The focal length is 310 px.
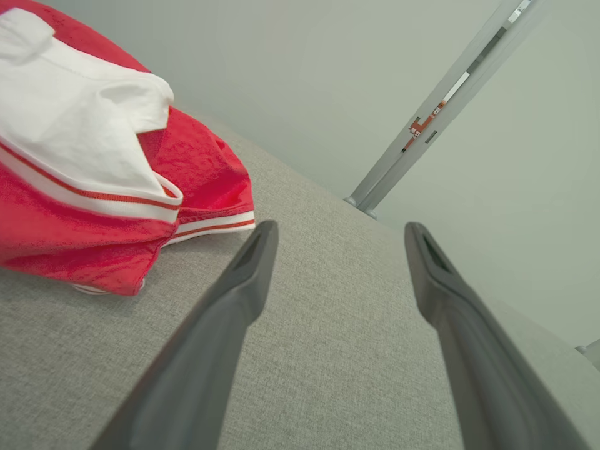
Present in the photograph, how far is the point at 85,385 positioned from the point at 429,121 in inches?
28.05

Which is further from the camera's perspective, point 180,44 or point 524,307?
point 524,307

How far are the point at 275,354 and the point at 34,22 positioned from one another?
258 mm

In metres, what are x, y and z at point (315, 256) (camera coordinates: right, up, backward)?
(0.017, -0.033, -0.322)

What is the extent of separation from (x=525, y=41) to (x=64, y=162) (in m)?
0.764

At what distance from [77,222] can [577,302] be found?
1.212m

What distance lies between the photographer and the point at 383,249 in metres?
0.413

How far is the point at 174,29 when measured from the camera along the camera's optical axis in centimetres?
64.3

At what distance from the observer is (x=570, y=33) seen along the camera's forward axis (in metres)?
0.519

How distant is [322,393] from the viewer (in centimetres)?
22.3

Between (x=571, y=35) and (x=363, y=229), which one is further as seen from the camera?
(x=571, y=35)

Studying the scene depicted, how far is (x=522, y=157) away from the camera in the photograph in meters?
0.656

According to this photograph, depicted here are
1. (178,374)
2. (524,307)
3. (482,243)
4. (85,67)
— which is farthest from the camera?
(524,307)

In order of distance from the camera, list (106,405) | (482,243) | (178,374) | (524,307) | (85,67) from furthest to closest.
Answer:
1. (524,307)
2. (482,243)
3. (85,67)
4. (106,405)
5. (178,374)

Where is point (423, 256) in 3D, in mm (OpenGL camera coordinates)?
(36, -9, -86)

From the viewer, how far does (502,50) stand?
1.841 feet

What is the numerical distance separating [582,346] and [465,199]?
0.754 m

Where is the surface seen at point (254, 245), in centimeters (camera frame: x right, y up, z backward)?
(-1.4, -0.6, -9.5)

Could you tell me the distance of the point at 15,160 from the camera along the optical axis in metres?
0.161

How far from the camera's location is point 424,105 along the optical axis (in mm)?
643

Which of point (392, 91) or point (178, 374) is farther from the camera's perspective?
point (392, 91)

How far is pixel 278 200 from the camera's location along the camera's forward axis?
364 millimetres

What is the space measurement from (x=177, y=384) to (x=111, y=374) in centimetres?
15.1
